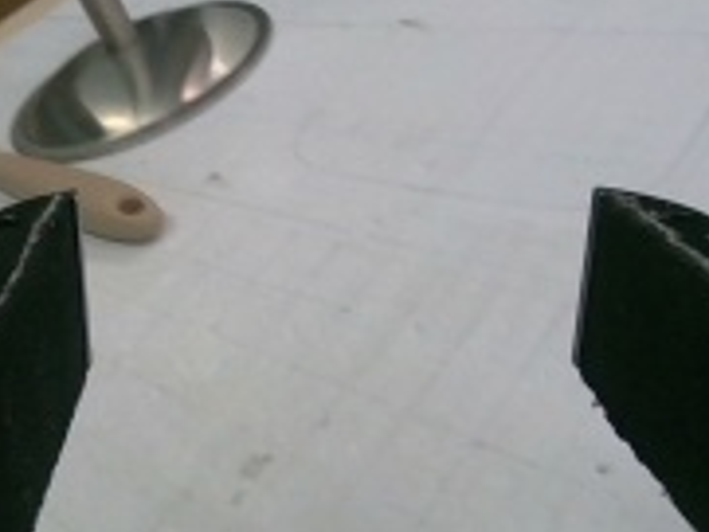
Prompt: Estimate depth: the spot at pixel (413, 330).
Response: 240 millimetres

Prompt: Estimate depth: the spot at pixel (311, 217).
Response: 293 millimetres

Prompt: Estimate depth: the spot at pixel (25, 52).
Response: 523 millimetres

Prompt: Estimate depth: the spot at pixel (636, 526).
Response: 182 millimetres

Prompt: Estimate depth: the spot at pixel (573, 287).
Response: 235 millimetres

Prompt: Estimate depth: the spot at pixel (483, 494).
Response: 197 millimetres

